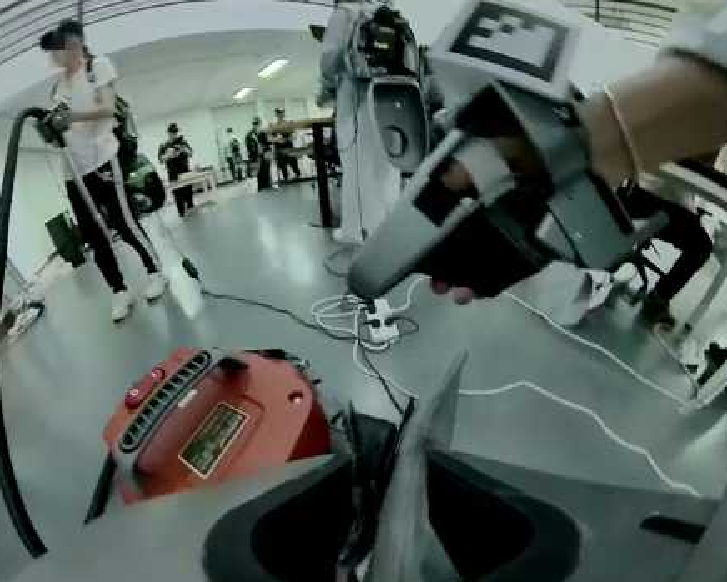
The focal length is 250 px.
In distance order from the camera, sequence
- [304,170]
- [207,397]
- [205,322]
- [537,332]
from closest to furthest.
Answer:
[207,397]
[537,332]
[205,322]
[304,170]

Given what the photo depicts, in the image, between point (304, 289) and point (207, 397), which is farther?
point (304, 289)

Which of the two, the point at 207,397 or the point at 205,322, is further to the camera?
the point at 205,322

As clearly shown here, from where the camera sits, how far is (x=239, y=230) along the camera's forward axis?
2202 millimetres

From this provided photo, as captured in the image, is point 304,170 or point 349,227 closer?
point 349,227

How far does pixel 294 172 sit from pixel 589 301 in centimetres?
451.0

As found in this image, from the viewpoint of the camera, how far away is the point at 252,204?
3.078 metres

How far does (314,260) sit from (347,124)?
777mm

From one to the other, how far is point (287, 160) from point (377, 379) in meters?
4.411

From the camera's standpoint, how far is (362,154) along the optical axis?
1317mm

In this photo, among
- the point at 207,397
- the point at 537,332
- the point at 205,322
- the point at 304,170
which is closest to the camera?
the point at 207,397

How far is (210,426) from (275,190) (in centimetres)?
397.5

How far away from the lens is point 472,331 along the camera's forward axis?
3.016ft

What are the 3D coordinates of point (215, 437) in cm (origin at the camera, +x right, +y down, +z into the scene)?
(-12.2, 11.3, 16.9)

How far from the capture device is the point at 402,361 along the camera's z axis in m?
0.821

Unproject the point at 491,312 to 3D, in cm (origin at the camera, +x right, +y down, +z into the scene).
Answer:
(54.8, 8.4, 99.9)

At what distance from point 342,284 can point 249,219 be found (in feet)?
5.823

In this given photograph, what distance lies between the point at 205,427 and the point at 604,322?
1402 millimetres

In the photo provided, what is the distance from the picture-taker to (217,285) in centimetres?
137.1

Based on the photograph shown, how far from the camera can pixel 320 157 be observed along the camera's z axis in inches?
71.10

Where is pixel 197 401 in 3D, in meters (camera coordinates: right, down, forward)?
(-0.155, 0.096, 0.199)

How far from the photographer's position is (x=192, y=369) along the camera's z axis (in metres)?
0.193

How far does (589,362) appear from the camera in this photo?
2.295ft
